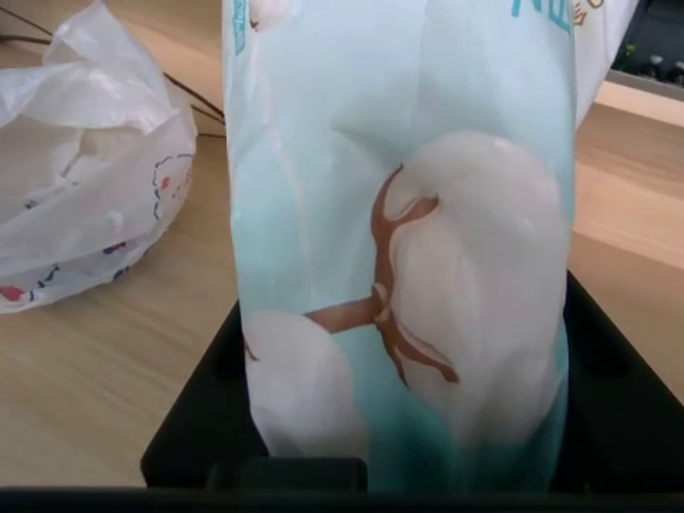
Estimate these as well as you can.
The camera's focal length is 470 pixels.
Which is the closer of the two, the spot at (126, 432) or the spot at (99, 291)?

The spot at (126, 432).

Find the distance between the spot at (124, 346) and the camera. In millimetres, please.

287 mm.

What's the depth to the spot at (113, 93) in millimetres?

463 mm.

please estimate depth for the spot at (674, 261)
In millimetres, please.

505 mm.

